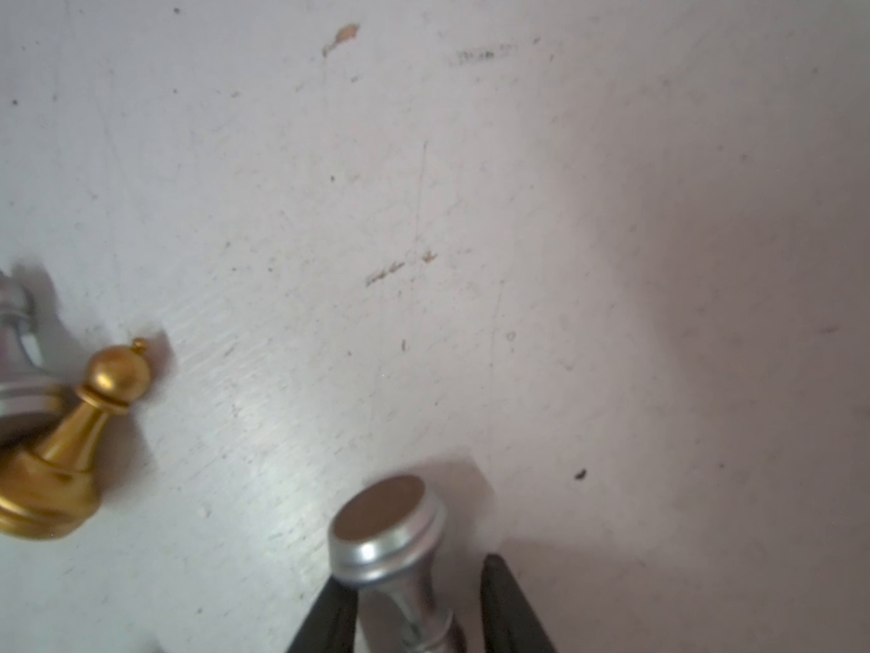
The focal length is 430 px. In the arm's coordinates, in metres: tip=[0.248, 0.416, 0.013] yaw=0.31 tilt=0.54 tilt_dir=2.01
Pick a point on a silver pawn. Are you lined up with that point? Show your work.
Silver pawn: at (394, 544)
Spot straight below the gripper: (424, 579)
Offset right in the image: about -0.005 m
Offset up in the image: about 0.013 m
Image right, in the arm's axes = (cos(yaw), sin(yaw)) = (cos(0.31), sin(0.31)) = (0.952, 0.305)
Image up, in the arm's axes = (-sin(yaw), cos(yaw)) = (-0.305, 0.952)
Move = offset right * image right + offset up * image up = -0.005 * (0.952, 0.305) + 0.013 * (-0.305, 0.952) = (-0.009, 0.011) m
Goal = tip + move = (0.248, 0.416) + (-0.009, 0.011) = (0.239, 0.427) m
Length of the move = sqrt((-0.009)^2 + 0.011^2) = 0.014 m
Lined up (within 0.02 m)? 0.014 < 0.02, so yes
